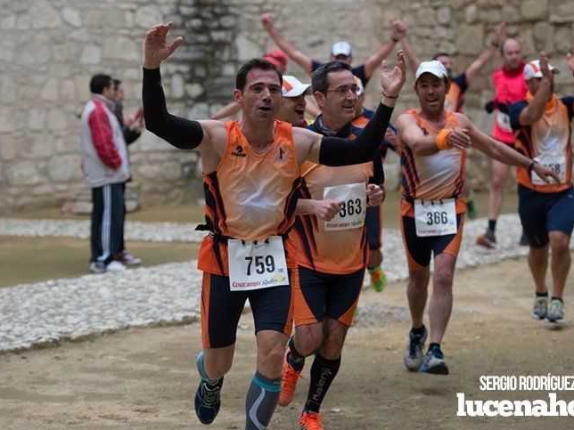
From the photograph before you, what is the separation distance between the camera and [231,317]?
30.4 feet

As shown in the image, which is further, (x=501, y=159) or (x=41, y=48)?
(x=41, y=48)

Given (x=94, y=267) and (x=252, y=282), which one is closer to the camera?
(x=252, y=282)

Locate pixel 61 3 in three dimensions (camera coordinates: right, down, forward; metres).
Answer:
(-3.18, -3.00, 27.75)

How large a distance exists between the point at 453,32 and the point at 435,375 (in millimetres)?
20385

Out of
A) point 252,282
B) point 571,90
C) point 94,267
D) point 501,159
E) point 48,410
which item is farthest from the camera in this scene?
point 571,90

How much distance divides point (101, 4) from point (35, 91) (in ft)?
5.73

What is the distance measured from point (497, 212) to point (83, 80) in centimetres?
875

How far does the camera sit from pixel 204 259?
30.5 ft

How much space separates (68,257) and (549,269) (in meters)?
5.16

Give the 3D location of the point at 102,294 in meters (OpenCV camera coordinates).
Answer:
(-1.58, 0.68, 16.74)

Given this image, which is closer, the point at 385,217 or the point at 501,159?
the point at 501,159

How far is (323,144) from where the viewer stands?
30.3 feet

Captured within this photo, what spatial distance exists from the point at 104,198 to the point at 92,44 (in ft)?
30.7

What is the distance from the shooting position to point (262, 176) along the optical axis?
904cm

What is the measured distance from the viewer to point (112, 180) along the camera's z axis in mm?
19265

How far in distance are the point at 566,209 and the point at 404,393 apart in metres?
3.48

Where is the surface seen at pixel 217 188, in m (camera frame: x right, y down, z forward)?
(-0.32, -0.12, 9.04)

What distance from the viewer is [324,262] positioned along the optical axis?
10.4 metres

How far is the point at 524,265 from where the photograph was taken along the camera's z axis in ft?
64.5

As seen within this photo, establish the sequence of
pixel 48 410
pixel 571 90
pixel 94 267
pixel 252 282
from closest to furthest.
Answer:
pixel 252 282
pixel 48 410
pixel 94 267
pixel 571 90

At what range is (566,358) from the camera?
1272 cm

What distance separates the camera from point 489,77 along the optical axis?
1251 inches
